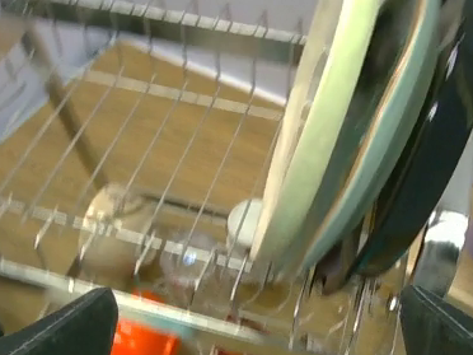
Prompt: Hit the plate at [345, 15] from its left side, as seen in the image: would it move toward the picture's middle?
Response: no

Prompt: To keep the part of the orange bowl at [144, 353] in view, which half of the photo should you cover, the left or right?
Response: right

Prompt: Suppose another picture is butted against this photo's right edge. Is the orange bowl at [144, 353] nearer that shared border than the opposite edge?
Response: no

